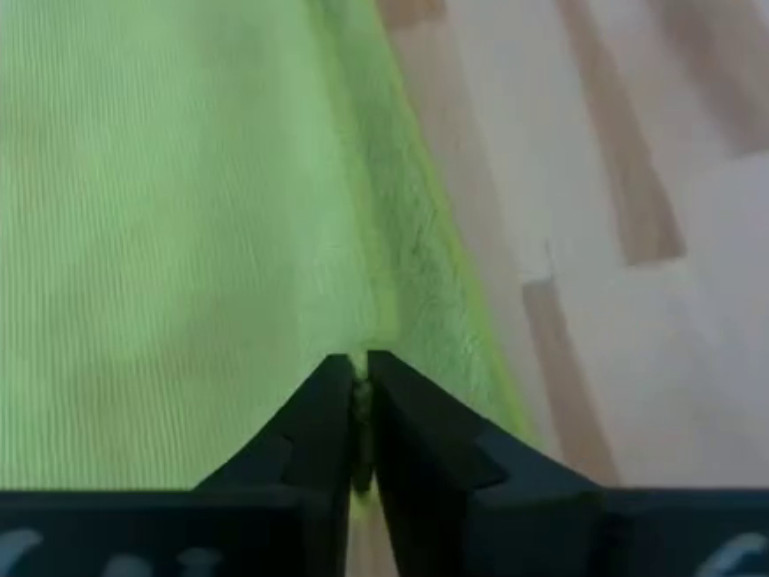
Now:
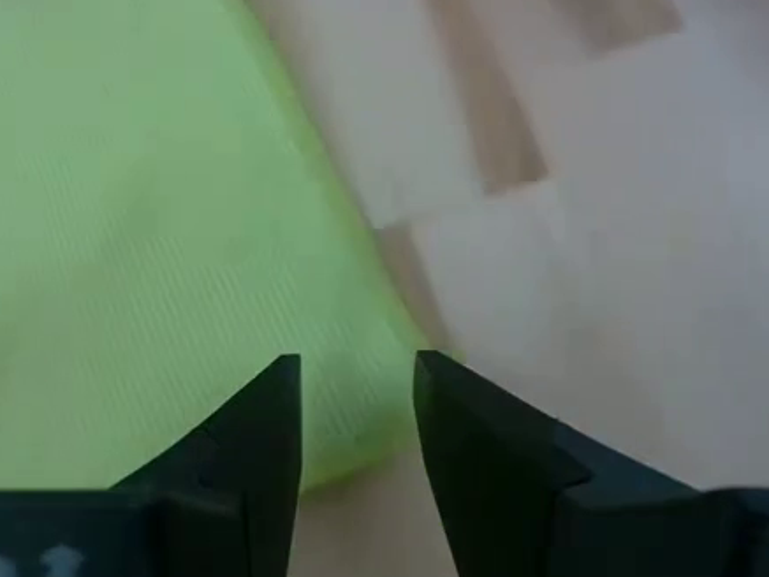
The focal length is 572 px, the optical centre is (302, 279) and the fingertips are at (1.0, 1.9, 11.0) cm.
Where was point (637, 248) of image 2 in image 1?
[765, 331]
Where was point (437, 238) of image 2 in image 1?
[575, 297]
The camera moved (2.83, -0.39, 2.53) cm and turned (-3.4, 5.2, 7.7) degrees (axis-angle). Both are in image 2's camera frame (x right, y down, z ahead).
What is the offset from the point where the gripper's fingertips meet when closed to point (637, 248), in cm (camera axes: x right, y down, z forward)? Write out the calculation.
Same point in image 1: (765, 331)
Lens distortion: too large to triangulate
Estimated depth ≈ 12.5 cm
Right of the camera = (x - centre x) * depth / focal length = (637 - 302) * 12.5 / 572 = 7.3 cm
Down from the camera = (y - centre y) * depth / focal length = (248 - 279) * 12.5 / 572 = -0.7 cm
Offset = (right, down, depth) - fingertips = (7.3, -0.7, 12.5) - (1.0, 1.9, 11.0) = (6.3, -2.6, 1.5) cm
Would closing now pinch that exact spot? no
